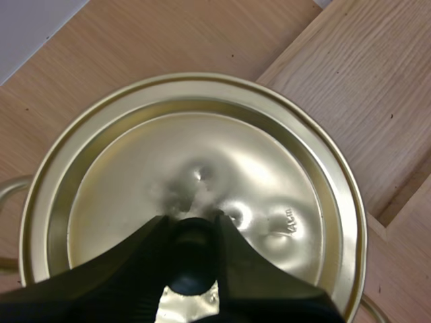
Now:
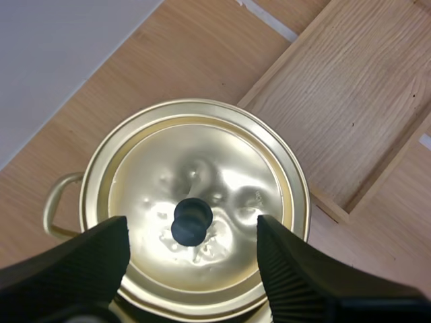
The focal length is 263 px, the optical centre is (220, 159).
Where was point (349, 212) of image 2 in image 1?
[385, 226]
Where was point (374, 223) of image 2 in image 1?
[407, 235]
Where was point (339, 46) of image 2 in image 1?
[380, 15]
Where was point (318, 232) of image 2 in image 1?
hidden
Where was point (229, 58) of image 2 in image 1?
[242, 23]
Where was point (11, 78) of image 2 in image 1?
out of view
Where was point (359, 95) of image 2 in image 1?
[401, 80]
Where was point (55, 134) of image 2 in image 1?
[4, 112]
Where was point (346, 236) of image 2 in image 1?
[374, 250]
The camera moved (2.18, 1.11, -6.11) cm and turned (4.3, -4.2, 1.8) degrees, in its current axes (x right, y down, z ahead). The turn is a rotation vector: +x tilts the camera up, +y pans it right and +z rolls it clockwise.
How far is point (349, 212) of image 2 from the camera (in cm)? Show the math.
In image 1: (385, 226)
Lens distortion: small
Without the rotation = (385, 226) rotated by (-4.3, 4.2, -1.8) degrees = (420, 246)
Shift in x = 420 − 349 = 71 px
Pixels from centre = 420 − 220 = 200 px
Depth = (focal length × move right − pixels from centre × move ahead) ÷ shift = (263 × 2.18 − 200 × (-6.11)) ÷ 71 = (573.34 − (-1222)) ÷ 71 = 1795.34 ÷ 71 = 25.3 cm
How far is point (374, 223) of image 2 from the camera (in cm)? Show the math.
In image 1: (407, 235)
Lens distortion: small
Without the rotation = (407, 235) rotated by (-4.3, 4.2, -1.8) degrees = (446, 255)
Shift in x = 446 − 374 = 72 px
Pixels from centre = 446 − 220 = 226 px
Depth = (focal length × move right − pixels from centre × move ahead) ÷ shift = (263 × 2.18 − 226 × (-6.11)) ÷ 72 = (573.34 − (-1380.86)) ÷ 72 = 1954.2 ÷ 72 = 27.1 cm
